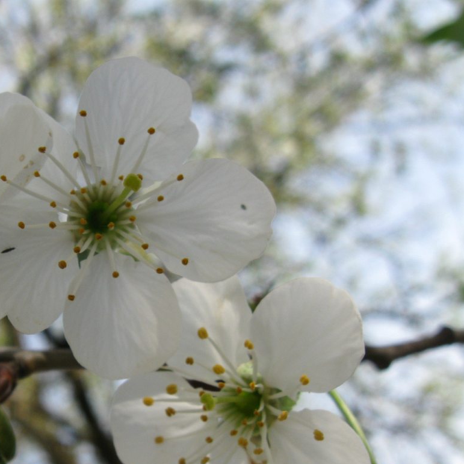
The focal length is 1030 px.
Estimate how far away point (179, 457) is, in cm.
10.9
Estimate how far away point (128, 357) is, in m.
0.101
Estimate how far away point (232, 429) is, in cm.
10.9
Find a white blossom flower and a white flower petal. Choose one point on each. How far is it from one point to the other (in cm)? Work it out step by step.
White blossom flower: pixel (115, 224), depth ≈ 10.8 cm
White flower petal: pixel (209, 220), depth ≈ 10.3 cm
Gap across the image ≈ 0.9 cm
Depth gap = 10.8 - 10.3 = 0.5 cm
Straight-line distance = √(gap across the image² + depth gap²) = √(0.9² + 0.5²) = 1.0 cm
